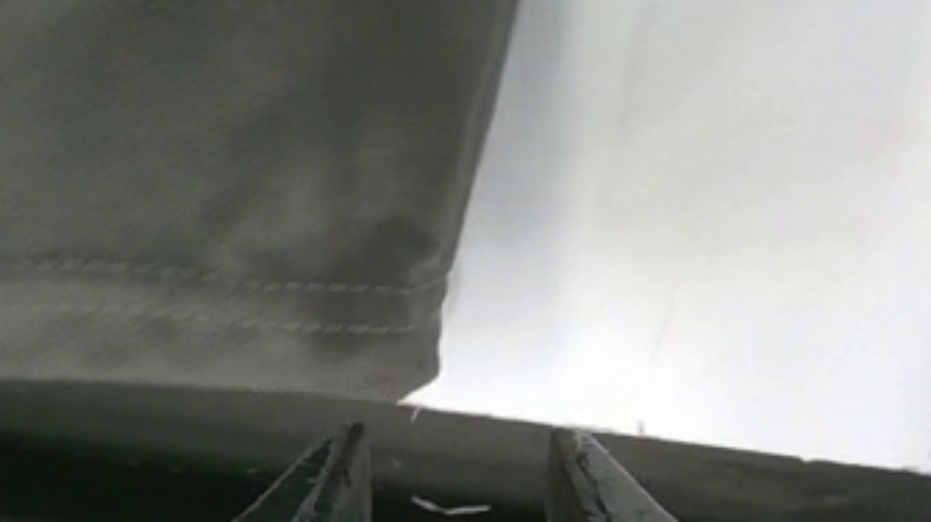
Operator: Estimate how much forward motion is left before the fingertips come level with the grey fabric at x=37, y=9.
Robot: 3.6 centimetres or so.
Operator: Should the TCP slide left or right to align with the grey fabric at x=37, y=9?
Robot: I'd say left.
